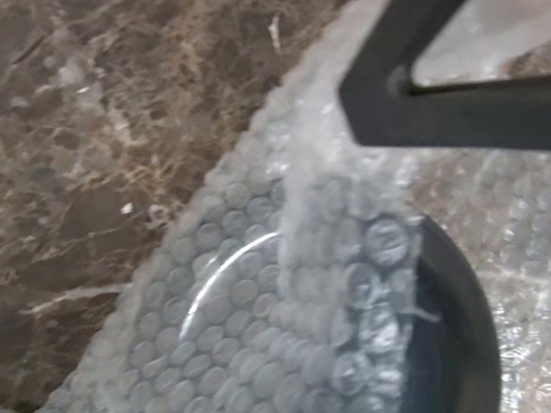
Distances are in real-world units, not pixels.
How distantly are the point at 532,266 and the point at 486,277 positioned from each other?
2.5 centimetres

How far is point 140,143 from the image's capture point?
0.666ft

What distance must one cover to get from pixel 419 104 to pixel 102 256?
143mm

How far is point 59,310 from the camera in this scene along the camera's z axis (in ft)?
0.60

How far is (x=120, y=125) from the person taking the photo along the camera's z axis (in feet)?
0.67

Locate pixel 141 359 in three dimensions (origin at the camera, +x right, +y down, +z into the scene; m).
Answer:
(-0.049, 0.053, 0.160)

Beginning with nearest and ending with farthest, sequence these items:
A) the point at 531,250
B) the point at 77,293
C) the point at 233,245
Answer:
the point at 233,245
the point at 77,293
the point at 531,250

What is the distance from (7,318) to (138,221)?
0.06m

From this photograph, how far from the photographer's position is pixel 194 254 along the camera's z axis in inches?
6.55

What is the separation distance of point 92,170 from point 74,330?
0.06 meters

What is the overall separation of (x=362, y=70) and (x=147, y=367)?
0.388 ft

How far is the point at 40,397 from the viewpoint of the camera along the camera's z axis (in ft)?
0.57

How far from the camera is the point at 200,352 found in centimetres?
15.4

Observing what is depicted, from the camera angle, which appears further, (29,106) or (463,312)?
(29,106)

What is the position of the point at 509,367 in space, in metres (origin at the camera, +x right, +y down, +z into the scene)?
(0.109, 0.070, 0.191)

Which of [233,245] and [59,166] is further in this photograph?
[59,166]

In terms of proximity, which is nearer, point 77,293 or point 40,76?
point 77,293

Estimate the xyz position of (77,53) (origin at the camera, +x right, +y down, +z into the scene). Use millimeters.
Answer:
(-85, -60, 211)

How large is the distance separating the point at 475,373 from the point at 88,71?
20.4 cm

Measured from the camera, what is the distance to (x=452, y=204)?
20.8 cm

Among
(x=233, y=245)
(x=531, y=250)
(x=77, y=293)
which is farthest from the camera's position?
(x=531, y=250)

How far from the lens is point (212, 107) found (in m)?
0.21

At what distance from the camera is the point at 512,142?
8.5cm
